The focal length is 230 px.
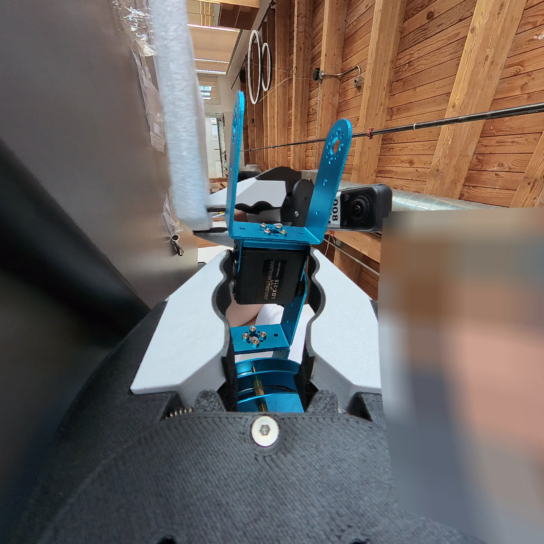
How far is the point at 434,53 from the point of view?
7.236 ft

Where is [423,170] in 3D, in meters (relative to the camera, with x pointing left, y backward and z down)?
(-1.633, -2.457, -1.090)

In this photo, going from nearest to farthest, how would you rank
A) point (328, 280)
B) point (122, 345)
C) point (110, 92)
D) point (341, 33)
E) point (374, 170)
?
point (122, 345) → point (328, 280) → point (110, 92) → point (374, 170) → point (341, 33)

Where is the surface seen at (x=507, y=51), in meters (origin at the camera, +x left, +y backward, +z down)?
(-1.752, -1.698, -1.643)

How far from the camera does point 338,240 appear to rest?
145.53 inches

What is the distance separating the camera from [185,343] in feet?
0.245

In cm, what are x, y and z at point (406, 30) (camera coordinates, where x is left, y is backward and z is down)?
(-144.3, -245.4, -259.8)

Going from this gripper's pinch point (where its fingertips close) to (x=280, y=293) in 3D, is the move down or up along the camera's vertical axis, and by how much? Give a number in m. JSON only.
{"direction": "down", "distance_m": 0.028}

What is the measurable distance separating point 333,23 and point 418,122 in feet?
7.402

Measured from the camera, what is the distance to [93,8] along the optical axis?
0.138 meters

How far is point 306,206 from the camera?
252mm

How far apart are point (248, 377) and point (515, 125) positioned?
106.08 inches

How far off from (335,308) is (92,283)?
88mm

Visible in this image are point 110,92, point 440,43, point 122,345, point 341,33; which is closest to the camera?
point 122,345

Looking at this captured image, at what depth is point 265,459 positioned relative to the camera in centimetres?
4.6

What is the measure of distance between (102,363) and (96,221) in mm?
69

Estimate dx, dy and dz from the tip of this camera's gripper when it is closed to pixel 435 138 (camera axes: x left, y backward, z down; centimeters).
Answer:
(-165.4, -215.3, -133.5)

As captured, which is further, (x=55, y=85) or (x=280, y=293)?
(x=280, y=293)

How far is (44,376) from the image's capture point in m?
0.064

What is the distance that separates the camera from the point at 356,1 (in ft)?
10.122

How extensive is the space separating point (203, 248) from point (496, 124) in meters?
2.800

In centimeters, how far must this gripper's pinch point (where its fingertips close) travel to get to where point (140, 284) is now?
9.1

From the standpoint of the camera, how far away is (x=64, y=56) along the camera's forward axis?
0.317 feet

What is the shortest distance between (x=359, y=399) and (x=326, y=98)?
15.269ft

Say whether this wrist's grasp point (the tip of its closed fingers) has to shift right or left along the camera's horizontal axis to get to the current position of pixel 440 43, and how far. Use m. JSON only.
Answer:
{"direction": "right", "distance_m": 1.581}

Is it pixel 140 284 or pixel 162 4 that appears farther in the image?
pixel 140 284

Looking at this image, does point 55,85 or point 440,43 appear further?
point 440,43
